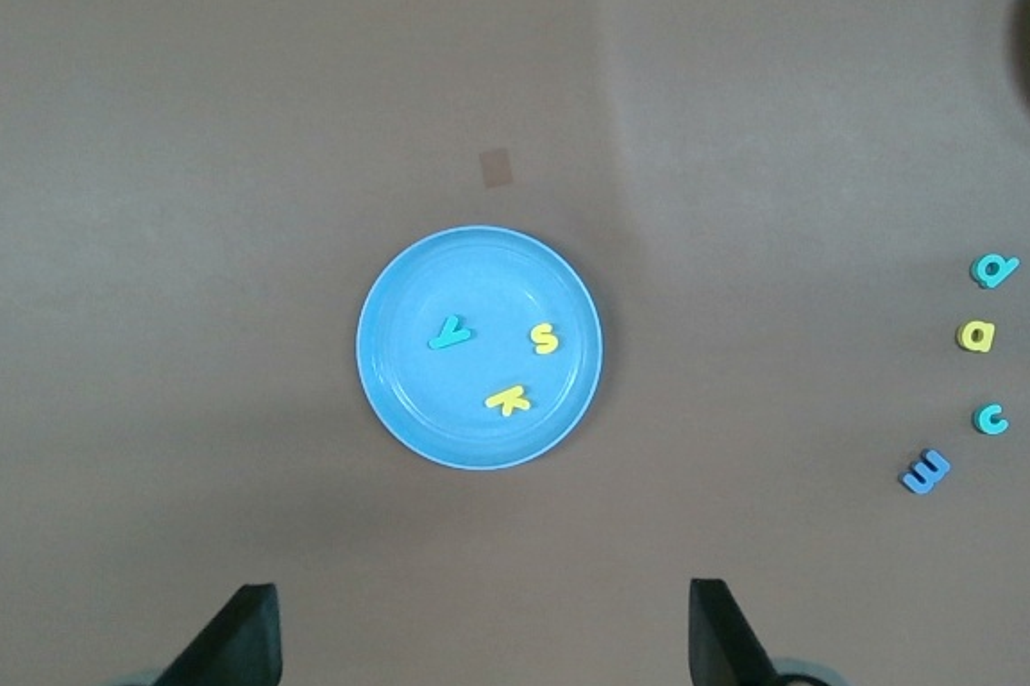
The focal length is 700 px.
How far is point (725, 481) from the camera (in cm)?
58.7
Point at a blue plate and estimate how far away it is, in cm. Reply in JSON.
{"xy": [480, 326], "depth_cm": 57.5}
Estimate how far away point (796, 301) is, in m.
0.572
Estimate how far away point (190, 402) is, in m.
0.590
